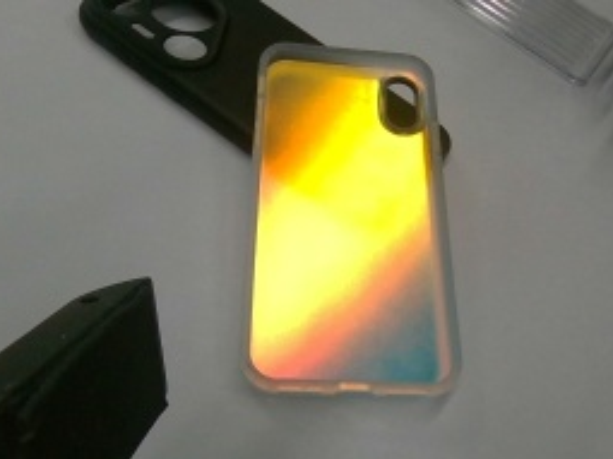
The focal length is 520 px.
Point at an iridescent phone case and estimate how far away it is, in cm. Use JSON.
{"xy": [349, 328], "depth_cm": 18.8}
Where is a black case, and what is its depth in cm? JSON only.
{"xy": [207, 82], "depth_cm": 21.9}
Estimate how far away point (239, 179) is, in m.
0.210
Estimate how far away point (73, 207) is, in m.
0.184
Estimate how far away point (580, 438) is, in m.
0.191
